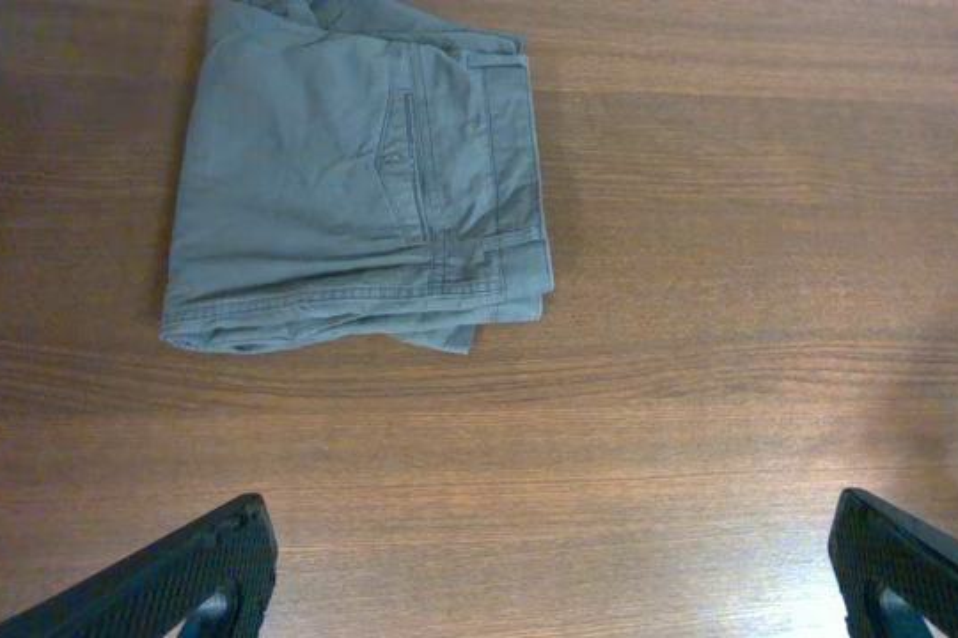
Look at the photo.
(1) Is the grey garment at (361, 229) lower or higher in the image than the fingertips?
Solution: higher
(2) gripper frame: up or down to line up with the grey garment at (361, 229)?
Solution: down
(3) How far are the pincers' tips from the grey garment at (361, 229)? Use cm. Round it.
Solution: ~39 centimeters
